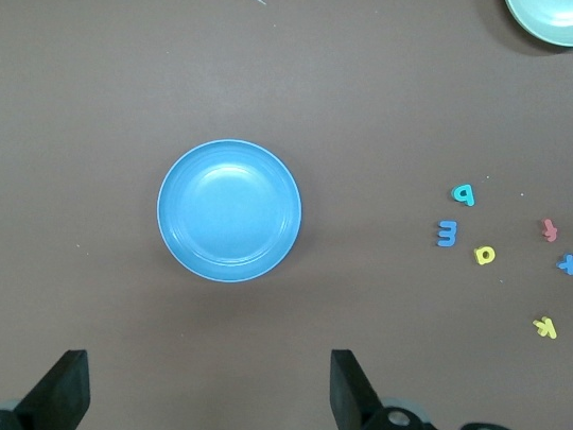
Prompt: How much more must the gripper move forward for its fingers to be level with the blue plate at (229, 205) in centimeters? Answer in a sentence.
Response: The fingertips would come level with the blue plate at (229, 205) after a forward move of 41.4 cm.

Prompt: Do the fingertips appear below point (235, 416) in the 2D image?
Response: No.

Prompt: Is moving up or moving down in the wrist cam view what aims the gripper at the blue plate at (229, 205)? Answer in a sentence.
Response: Seen from the hand camera, aiming at the blue plate at (229, 205) calls for a shift up.

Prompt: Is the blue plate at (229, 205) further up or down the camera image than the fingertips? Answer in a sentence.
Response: The blue plate at (229, 205) is further up in the camera image.

